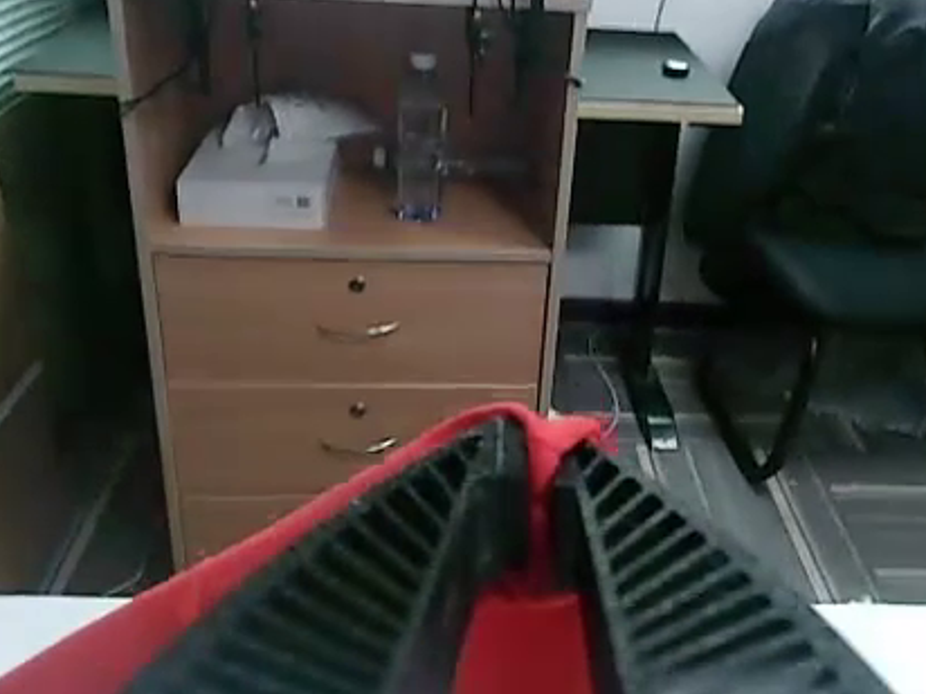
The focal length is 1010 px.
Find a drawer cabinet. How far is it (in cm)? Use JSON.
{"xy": [351, 360], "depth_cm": 149.1}
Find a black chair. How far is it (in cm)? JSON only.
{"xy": [866, 254], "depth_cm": 202.8}
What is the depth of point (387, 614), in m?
0.096
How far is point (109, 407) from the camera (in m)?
2.089
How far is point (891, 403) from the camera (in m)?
2.257
